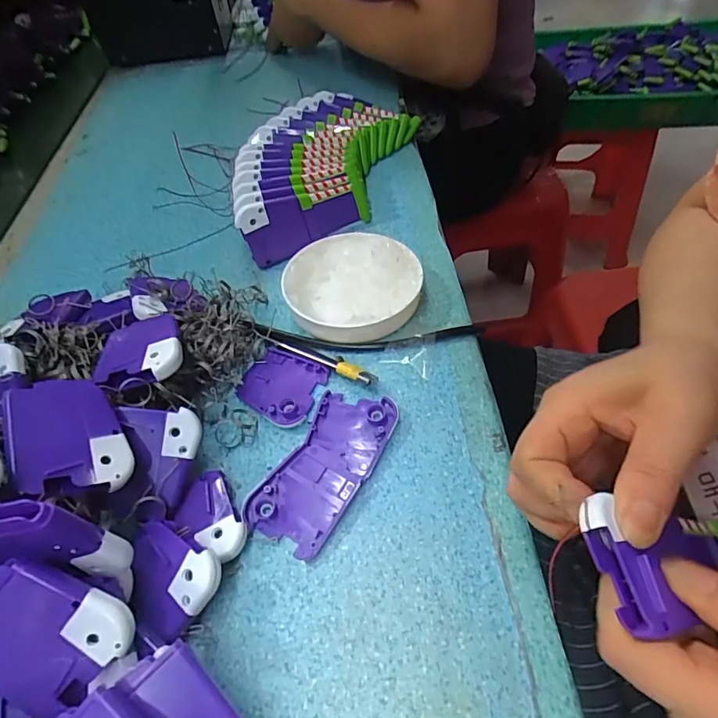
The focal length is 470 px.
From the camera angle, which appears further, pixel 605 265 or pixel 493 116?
pixel 605 265

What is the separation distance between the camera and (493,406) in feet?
1.037

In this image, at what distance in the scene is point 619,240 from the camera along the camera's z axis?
1.390 m

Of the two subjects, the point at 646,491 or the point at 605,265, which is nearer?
the point at 646,491

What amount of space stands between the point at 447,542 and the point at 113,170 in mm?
557

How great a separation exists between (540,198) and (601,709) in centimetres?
79.2

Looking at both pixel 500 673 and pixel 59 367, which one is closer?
pixel 500 673

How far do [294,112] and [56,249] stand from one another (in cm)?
28.4

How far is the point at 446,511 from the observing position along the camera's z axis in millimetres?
275

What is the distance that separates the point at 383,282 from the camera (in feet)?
1.195

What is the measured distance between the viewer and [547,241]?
0.930m

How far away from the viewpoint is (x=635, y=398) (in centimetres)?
21.6

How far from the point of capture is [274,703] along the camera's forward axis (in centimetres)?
22.6

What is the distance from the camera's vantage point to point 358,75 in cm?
68.7

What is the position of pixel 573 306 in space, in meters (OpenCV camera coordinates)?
(0.338, -0.082, 0.745)

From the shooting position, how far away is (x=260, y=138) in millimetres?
474

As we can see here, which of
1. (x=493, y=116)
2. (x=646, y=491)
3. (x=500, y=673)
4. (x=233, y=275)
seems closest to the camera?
(x=646, y=491)

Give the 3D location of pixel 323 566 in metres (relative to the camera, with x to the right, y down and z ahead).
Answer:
(-0.020, 0.115, 0.263)

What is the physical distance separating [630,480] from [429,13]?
532 millimetres

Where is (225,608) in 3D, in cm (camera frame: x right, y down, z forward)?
(-7.2, 13.4, 25.4)

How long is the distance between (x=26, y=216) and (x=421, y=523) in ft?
1.716

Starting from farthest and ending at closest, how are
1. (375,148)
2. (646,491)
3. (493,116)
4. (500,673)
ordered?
(493,116) → (375,148) → (500,673) → (646,491)

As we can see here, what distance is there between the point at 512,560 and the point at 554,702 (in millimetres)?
63
